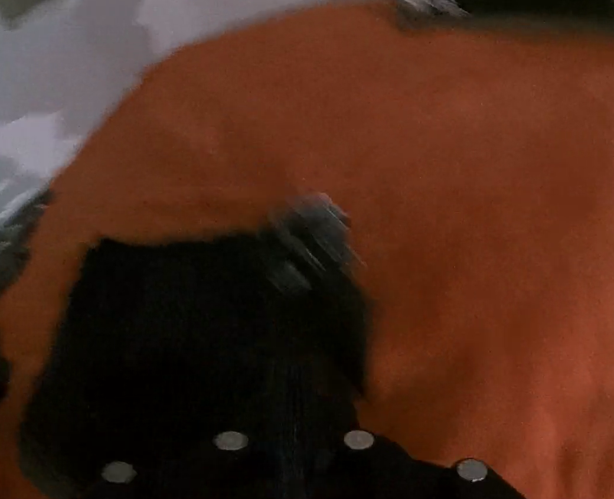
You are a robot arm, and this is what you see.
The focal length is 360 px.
Q1. Find the distance between pixel 539,395 and the camera. (Unit: cm)
A1. roughly 14.2cm

Q2. What distance separates pixel 578,200 from the camera? (Unit: cm)
A2. roughly 18.2cm

Q3. quick q: pixel 520,160 farther from cam than pixel 39,222? (yes/no)
A3. no

Q4. Please tell me the depth of pixel 42,170 as seen from the camera. (Unit: cm)
A4. roughly 68.3cm

Q5. how far between pixel 539,395 and pixel 467,287
(Unit: cm)
A5. roughly 7.5cm

